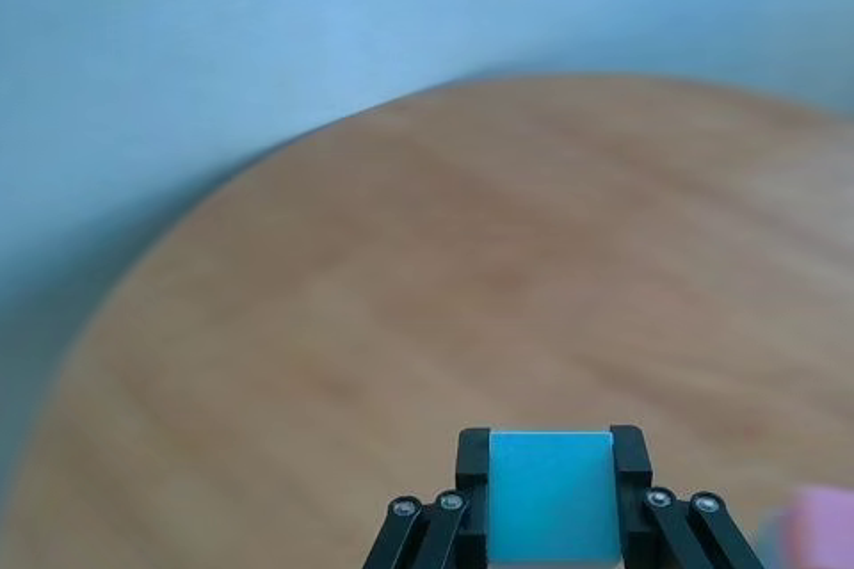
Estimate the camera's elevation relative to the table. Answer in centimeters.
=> 29.2
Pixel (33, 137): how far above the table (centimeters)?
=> 5.7
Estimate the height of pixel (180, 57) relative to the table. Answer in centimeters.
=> 7.8
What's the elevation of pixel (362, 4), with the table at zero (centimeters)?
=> 7.8
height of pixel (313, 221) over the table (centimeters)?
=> 0.0
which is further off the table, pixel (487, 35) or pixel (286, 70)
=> pixel (286, 70)
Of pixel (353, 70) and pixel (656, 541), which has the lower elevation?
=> pixel (353, 70)
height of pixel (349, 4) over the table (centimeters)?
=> 8.0
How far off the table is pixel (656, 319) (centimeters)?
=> 0.0
